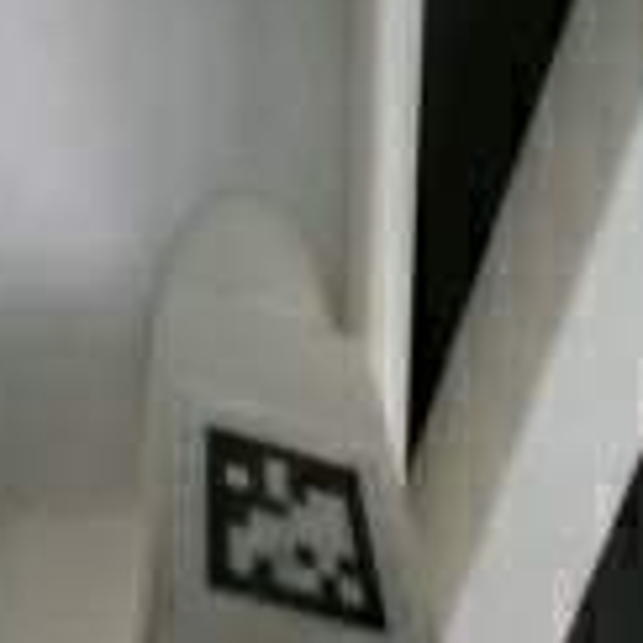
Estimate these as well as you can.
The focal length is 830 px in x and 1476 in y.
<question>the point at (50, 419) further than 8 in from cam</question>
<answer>nope</answer>
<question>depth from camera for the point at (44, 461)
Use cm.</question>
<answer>15.4 cm, roughly.</answer>
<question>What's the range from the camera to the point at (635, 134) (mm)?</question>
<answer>Close to 129 mm.</answer>
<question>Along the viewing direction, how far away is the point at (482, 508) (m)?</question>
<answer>Close to 0.143 m.</answer>
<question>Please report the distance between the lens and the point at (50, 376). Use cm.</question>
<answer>The depth is 15.1 cm.</answer>
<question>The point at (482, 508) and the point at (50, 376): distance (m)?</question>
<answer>Somewhere around 0.078 m.</answer>
